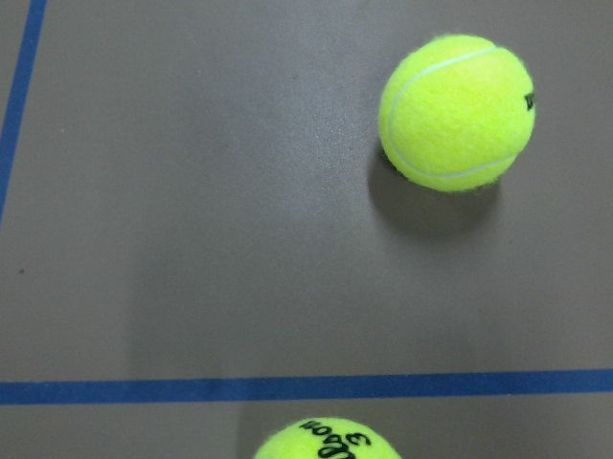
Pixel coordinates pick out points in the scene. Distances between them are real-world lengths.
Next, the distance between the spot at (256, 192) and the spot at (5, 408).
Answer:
155 millimetres
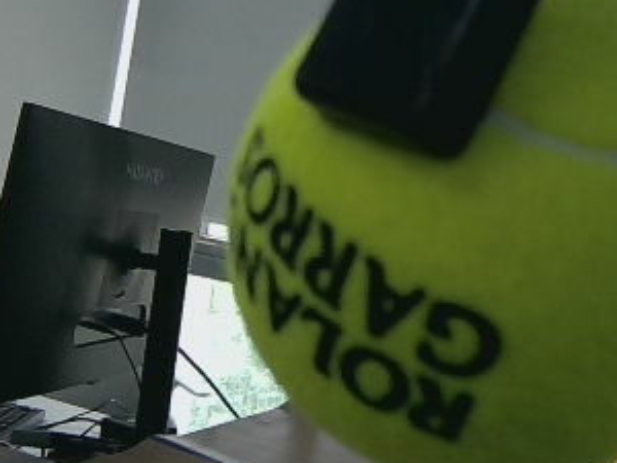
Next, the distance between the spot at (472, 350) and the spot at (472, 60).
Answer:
29 millimetres
